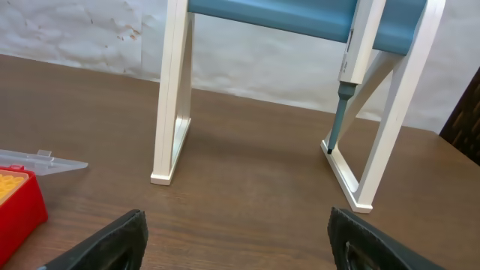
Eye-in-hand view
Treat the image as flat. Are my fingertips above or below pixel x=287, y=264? Above.
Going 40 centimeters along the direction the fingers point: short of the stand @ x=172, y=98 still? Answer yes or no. No.
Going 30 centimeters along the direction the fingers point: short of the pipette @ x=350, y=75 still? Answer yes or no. No.
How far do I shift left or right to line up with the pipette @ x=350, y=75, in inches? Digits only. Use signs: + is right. 4.7
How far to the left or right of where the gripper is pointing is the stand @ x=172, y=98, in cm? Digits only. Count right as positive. -8.3
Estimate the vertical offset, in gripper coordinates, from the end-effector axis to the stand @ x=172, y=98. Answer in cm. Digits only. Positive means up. -2.3
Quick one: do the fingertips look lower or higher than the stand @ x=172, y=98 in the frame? Lower.
